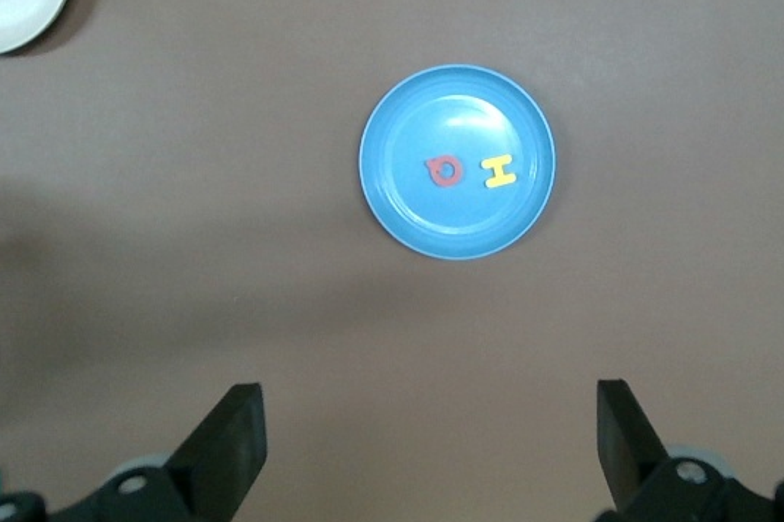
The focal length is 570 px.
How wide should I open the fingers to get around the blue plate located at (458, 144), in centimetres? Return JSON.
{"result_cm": 19.7}
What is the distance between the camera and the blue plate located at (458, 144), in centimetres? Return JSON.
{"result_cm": 58.7}
